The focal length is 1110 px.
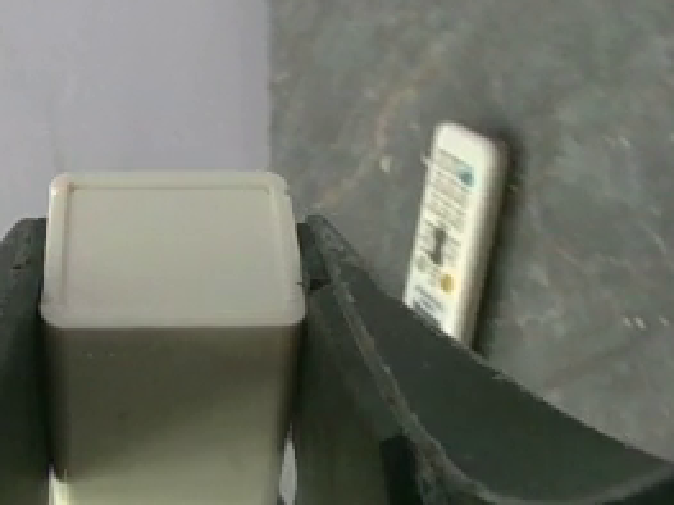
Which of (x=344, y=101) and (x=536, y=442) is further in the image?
(x=344, y=101)

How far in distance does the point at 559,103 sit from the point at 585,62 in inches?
0.97

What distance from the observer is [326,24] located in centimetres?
73.5

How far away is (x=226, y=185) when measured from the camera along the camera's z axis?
0.134 metres

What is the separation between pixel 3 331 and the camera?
101 mm

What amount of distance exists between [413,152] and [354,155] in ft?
0.242

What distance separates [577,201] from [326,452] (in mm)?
398

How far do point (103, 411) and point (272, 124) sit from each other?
69.6 cm

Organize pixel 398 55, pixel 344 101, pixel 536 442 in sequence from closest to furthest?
pixel 536 442 → pixel 398 55 → pixel 344 101

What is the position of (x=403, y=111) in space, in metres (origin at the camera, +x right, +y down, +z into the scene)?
(0.036, -0.081, 0.635)

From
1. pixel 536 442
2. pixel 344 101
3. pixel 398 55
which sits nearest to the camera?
pixel 536 442

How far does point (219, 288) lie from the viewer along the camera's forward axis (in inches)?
4.91

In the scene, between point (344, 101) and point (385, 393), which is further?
point (344, 101)

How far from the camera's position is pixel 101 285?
0.402 feet

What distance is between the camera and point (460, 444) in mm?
79

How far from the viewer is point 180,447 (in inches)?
5.33

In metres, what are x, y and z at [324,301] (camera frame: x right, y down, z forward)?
(-0.002, 0.005, 0.115)

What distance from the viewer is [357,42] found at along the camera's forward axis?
692 millimetres

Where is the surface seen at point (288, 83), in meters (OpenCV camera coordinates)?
(-0.036, -0.121, 0.788)

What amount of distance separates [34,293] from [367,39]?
579mm

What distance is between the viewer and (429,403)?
8.9 cm
